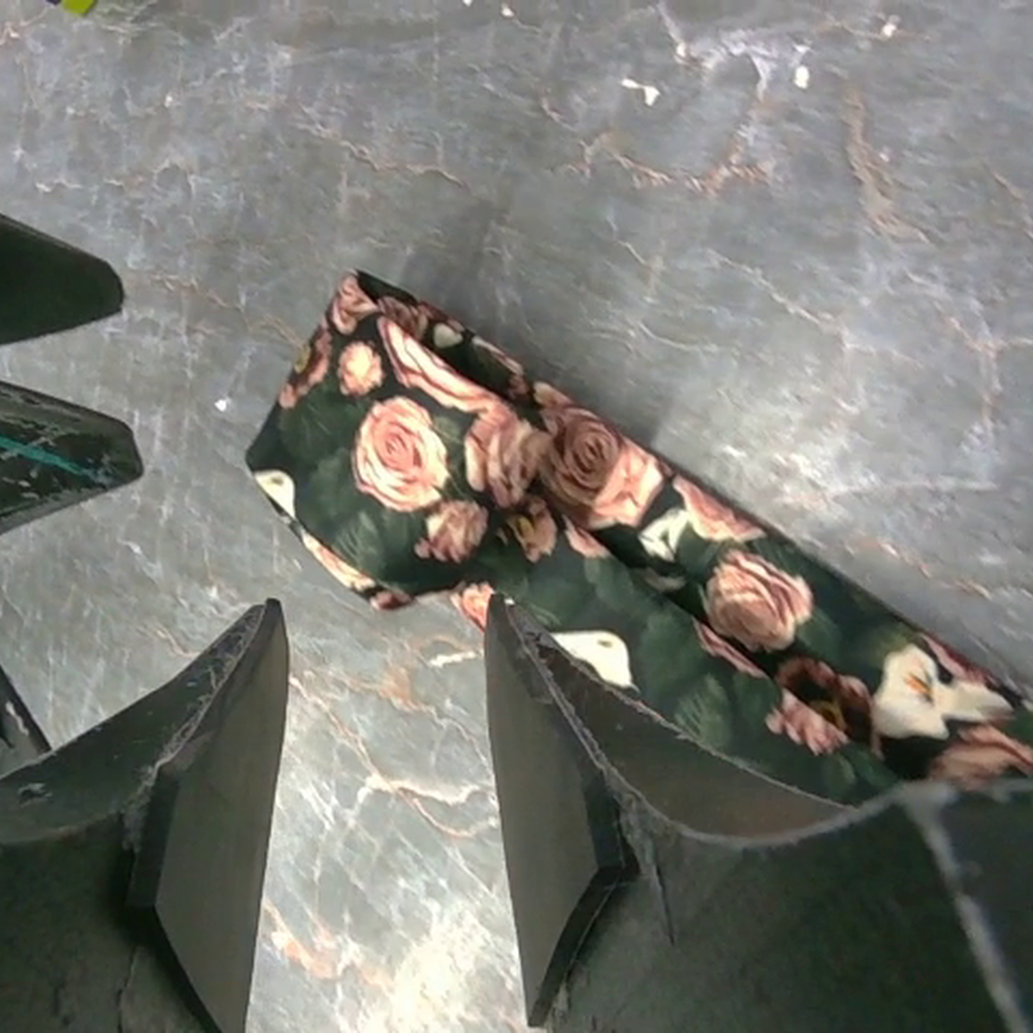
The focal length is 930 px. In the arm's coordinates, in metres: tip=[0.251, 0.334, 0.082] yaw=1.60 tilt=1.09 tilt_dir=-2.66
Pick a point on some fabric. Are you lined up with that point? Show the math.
Fabric: at (457, 489)
Going straight down, the gripper lands at: (571, 606)
Error right in the picture ~ -0.009 m
Error up in the picture ~ 0.024 m
Picture right, in the arm's axes = (cos(yaw), sin(yaw)) = (cos(1.60), sin(1.60)) = (-0.029, 1.000)
Picture up, in the arm's axes = (-sin(yaw), cos(yaw)) = (-1.000, -0.029)
Move = error right * picture right + error up * picture up = -0.009 * (-0.029, 1.000) + 0.024 * (-1.000, -0.029) = (-0.024, -0.010) m
Target = tip + move = (0.251, 0.334) + (-0.024, -0.010) = (0.227, 0.324) m
Length of the move = sqrt((-0.024)**2 + (-0.010)**2) = 0.026 m
Lined up (within 0.02 m)? 0.026 >= 0.02, so no
